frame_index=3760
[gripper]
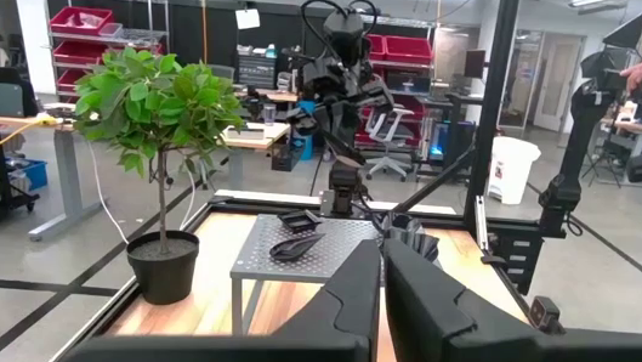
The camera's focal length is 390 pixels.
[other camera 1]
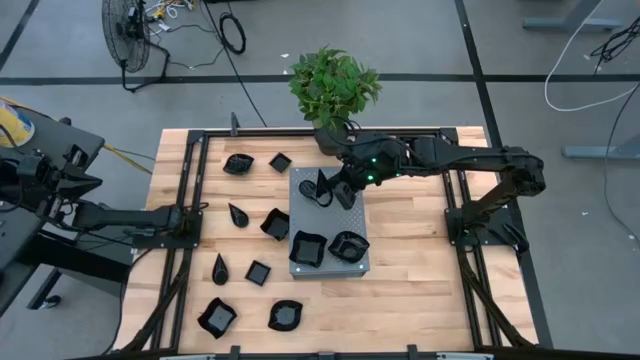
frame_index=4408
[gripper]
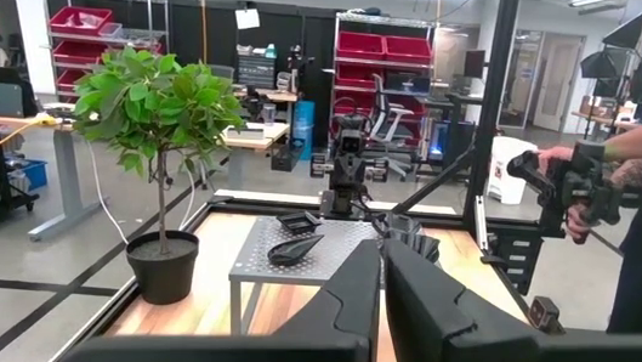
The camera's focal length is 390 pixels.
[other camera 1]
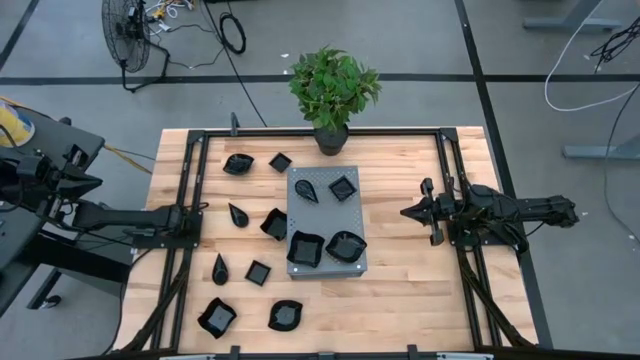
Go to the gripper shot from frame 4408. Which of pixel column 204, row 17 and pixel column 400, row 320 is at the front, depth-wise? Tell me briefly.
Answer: Closer: pixel column 400, row 320
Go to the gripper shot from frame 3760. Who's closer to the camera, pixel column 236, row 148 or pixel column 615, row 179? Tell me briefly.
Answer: That's pixel column 236, row 148.
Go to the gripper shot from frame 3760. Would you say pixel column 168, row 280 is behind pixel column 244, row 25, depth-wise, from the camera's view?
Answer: no
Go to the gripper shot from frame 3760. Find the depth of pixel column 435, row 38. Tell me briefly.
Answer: That's 15.1 feet.
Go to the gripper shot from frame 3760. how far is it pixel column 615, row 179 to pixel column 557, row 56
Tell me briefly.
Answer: I'd say 5.9 feet.
